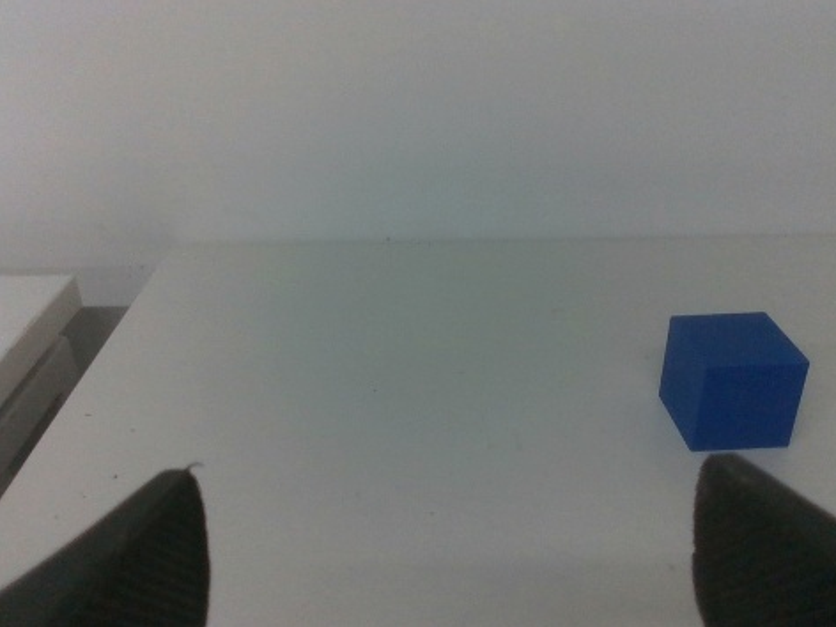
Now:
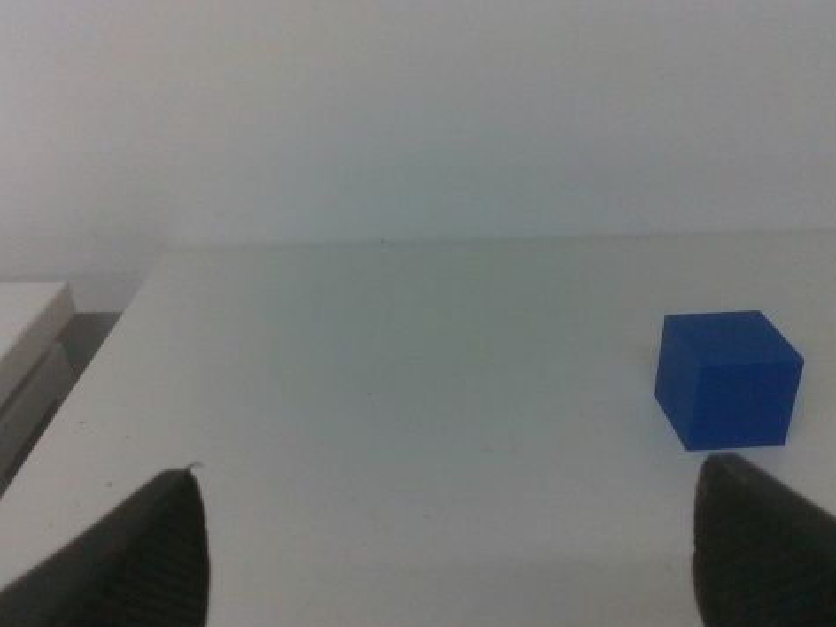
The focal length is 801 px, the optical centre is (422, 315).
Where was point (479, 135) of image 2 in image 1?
[486, 134]
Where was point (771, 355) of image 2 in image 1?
[776, 357]
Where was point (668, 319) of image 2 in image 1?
[674, 320]
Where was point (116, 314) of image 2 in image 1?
[122, 308]
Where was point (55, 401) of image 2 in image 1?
[61, 393]
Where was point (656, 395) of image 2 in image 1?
[660, 396]
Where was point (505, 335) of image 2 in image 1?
[510, 334]
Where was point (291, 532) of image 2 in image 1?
[295, 526]
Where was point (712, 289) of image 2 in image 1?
[718, 291]
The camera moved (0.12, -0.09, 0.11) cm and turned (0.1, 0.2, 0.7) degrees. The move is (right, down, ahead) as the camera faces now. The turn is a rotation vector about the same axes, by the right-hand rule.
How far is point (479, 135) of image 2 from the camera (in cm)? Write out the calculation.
Same point in image 1: (486, 134)
Lens distortion: small
Without the rotation = (486, 134) rotated by (-0.1, -0.2, -0.7) degrees = (481, 135)
Disparity in x = 481 - 479 = 2 px, too small to triangulate
Depth ~ 58.8 cm
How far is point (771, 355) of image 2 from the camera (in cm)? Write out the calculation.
Same point in image 1: (776, 357)
Lens distortion: small
Without the rotation = (776, 357) rotated by (-0.1, -0.2, -0.7) degrees = (773, 354)
Disparity in x = 773 - 771 = 2 px, too small to triangulate
Depth ~ 38.2 cm
